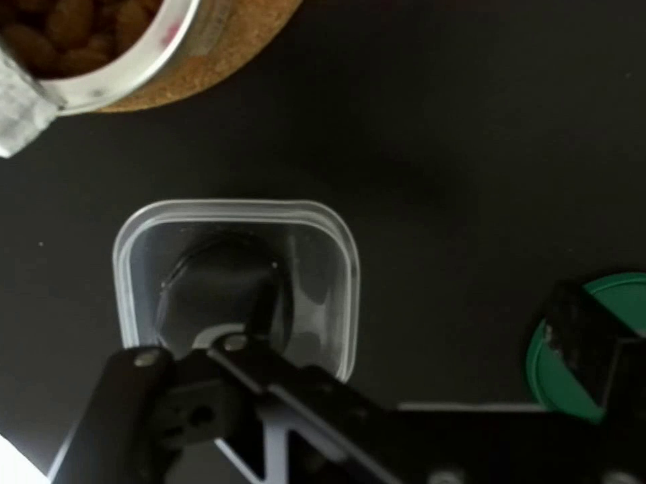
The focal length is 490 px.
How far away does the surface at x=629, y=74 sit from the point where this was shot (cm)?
Around 20.0 cm.
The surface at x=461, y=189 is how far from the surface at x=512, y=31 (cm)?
Roughly 6.4 cm in a straight line.
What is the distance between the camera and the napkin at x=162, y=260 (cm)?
No napkin in view, so I can't say.
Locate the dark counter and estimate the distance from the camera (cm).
x=424, y=154, 20.6 cm
